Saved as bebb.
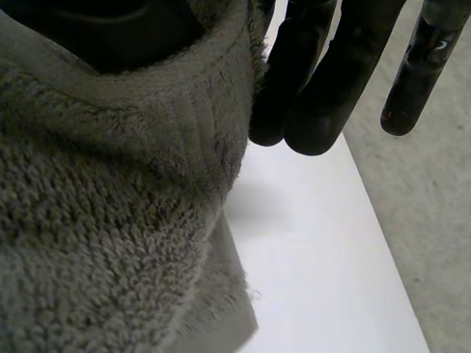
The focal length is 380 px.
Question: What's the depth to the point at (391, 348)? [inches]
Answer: 13.6 inches

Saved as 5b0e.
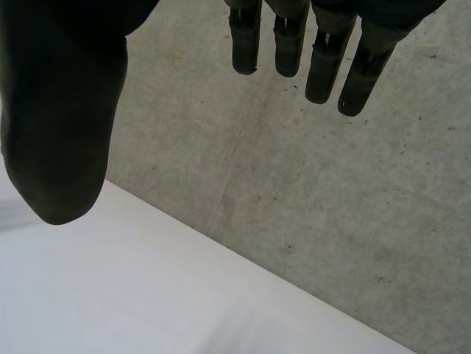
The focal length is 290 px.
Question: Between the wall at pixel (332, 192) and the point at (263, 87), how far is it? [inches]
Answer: 11.6 inches

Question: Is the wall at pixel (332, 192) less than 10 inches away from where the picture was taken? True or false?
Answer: False

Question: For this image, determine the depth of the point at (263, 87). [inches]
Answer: 27.5 inches

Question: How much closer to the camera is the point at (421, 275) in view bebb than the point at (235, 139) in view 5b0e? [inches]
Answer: 10.0 inches

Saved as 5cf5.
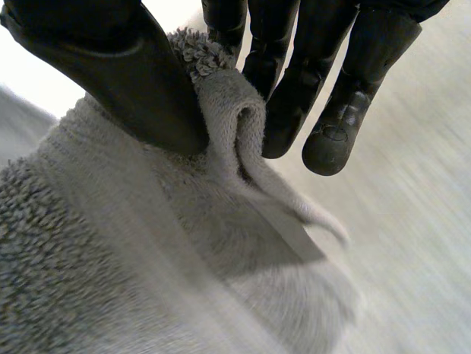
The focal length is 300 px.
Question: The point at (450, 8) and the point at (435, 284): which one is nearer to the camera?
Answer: The point at (435, 284)

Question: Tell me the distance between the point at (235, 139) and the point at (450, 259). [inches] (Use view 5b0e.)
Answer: 20.6 inches

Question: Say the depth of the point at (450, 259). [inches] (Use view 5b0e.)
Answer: 22.6 inches

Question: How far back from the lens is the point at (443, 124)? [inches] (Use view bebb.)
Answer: 18.5 inches

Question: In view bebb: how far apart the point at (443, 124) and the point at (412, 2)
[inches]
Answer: 6.9 inches

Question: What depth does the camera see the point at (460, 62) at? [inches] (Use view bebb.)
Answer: 18.2 inches

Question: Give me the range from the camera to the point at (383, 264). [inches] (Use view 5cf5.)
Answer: 19.9 inches

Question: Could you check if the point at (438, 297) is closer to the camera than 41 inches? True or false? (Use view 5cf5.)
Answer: True

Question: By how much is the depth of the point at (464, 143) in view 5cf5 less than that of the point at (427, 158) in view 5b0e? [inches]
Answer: 3.5 inches

